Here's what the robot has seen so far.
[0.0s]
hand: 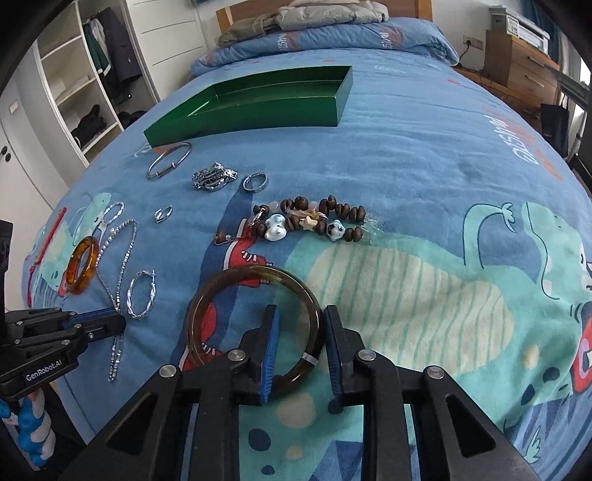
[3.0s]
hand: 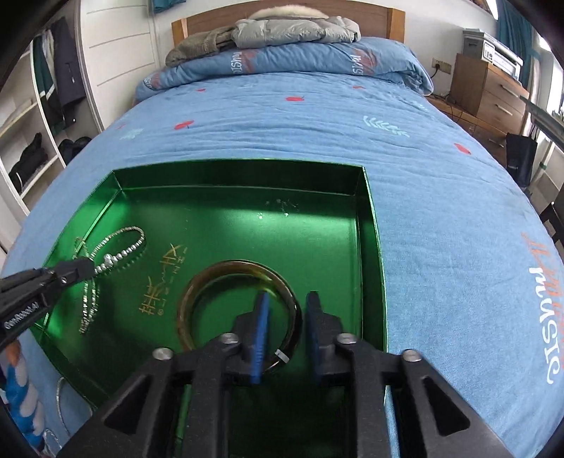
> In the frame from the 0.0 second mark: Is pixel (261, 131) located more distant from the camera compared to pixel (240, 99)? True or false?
false
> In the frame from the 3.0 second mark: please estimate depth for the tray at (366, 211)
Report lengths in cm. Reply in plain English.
About 14.9 cm from the camera.
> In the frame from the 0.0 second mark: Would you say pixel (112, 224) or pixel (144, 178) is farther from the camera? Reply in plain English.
Farther: pixel (144, 178)
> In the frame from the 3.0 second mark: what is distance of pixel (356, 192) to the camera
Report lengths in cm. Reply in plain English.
18.1 cm.
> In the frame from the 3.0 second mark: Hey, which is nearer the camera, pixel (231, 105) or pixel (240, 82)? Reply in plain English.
Pixel (231, 105) is the nearer one.
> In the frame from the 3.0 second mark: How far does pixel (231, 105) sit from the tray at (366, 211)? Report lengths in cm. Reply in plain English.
Around 43.7 cm.
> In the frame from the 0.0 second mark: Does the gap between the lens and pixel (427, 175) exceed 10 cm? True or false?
true
